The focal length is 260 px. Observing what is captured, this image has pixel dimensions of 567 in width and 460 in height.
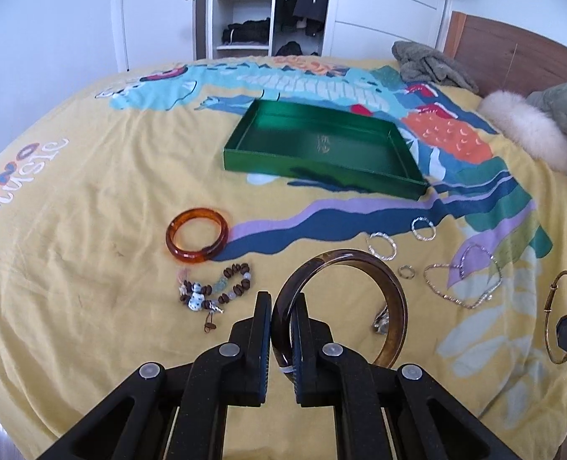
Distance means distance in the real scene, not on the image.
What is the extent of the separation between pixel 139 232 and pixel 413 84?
93.1cm

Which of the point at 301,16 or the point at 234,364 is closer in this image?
the point at 234,364

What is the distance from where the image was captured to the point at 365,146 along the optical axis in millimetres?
454

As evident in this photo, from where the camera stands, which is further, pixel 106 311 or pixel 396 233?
pixel 396 233

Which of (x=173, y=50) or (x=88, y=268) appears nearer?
(x=88, y=268)

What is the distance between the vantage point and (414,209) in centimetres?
34.6

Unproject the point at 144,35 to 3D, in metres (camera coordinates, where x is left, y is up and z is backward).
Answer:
(1.193, 1.697, -1.510)

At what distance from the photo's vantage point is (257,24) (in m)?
1.29

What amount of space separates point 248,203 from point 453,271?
0.28 m

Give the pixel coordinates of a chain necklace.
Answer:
[463,281]

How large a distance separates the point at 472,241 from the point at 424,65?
29.90 inches

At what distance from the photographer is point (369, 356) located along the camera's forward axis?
209mm

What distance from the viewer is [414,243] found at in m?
0.31

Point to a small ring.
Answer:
[405, 272]

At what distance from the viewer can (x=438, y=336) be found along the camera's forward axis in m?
0.22

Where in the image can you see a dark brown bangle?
[394,298]

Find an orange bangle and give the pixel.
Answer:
(197, 240)

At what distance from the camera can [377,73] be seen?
0.89 meters

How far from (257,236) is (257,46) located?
1624 millimetres

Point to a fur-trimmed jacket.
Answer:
[534,131]

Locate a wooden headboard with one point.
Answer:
(517, 52)

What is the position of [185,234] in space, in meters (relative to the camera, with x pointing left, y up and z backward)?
(0.116, -0.005, -0.292)

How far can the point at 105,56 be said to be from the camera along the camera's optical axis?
4.976 ft
